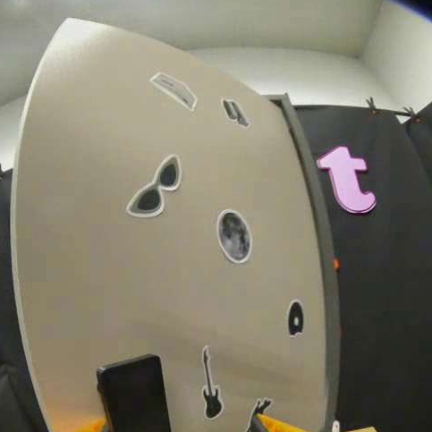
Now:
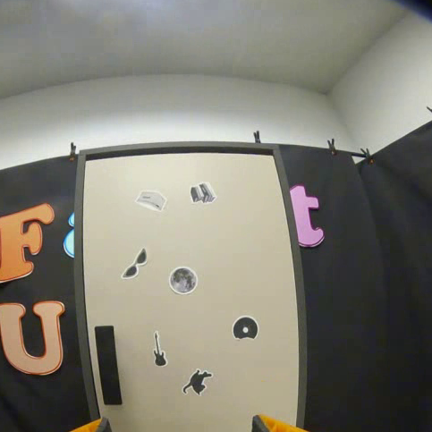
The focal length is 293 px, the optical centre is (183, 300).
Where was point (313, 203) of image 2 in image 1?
[359, 165]
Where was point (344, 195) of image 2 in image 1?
[392, 156]
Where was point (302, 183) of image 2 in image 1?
[344, 144]
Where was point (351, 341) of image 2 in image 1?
[415, 322]
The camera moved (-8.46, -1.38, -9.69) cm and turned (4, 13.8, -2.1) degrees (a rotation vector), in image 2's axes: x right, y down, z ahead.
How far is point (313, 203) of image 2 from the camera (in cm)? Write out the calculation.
In image 1: (359, 165)
Lens distortion: too large to triangulate
Estimated depth ≈ 100.1 cm
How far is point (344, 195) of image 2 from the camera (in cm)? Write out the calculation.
In image 1: (392, 156)
Lens distortion: too large to triangulate
Estimated depth ≈ 100.8 cm
